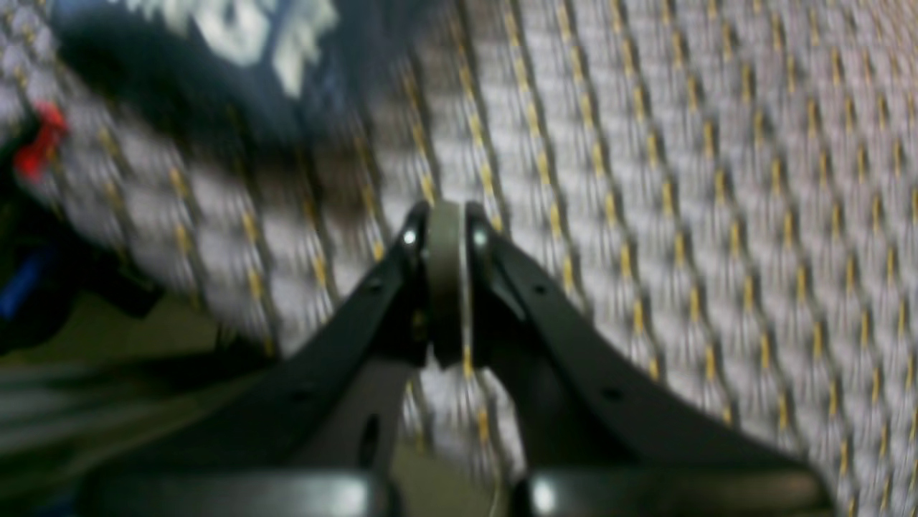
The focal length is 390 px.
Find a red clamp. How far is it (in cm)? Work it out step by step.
Pixel: (33, 155)
Edge pixels: (25, 178), (56, 106)
Size in pixels = √((56 − 25)² + (178 − 106)²) = 78 px
Physical size ≈ 3.5 cm
Distance = focal length × physical size ÷ size in pixels = 390 × 3.5 ÷ 78 = 17.5 cm
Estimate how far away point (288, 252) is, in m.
0.171
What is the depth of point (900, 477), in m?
0.174
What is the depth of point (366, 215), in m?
0.176
